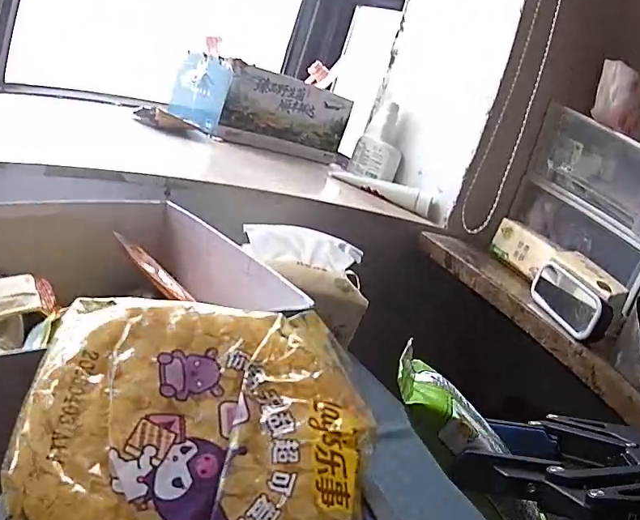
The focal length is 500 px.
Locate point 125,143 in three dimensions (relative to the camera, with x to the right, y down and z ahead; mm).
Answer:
(-256, -167, 636)

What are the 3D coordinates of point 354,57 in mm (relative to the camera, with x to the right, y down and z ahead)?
(108, -504, 1180)

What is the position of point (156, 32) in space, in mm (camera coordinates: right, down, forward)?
(-332, -527, 1004)

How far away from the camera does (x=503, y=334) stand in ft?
4.262

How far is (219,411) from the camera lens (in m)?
0.088

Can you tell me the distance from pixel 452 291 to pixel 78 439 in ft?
3.293

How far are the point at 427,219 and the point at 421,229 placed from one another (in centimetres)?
8.0

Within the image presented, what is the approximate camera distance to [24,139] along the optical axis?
0.519 m

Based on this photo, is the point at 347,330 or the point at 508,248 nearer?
the point at 347,330

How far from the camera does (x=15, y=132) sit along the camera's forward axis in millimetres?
540

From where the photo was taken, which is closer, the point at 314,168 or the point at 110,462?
the point at 110,462

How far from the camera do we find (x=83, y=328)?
9.4 centimetres

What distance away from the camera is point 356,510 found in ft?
0.281

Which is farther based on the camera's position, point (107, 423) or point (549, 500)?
point (549, 500)

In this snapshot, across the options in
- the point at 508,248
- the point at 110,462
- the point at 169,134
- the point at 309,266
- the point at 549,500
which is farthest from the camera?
the point at 508,248

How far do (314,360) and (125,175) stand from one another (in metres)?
0.477

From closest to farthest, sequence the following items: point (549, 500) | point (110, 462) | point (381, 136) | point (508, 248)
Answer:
1. point (110, 462)
2. point (549, 500)
3. point (508, 248)
4. point (381, 136)

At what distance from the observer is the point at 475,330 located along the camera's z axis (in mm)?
1188

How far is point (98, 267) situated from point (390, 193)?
617 millimetres

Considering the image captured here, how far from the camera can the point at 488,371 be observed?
4.387 ft

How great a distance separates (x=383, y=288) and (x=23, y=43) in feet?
2.827

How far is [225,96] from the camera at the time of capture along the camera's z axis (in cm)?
87.2

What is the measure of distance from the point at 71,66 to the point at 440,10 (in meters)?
0.778
